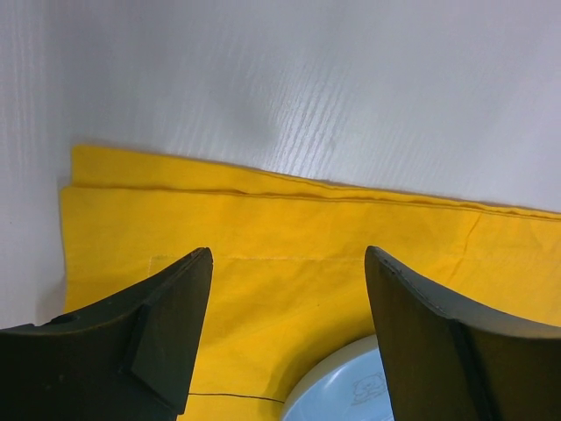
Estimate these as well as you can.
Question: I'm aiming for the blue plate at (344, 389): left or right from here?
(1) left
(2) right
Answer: 2

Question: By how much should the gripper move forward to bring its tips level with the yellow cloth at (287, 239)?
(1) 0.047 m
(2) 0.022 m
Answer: 1

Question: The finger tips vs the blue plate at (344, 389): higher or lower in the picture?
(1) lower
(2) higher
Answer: 2

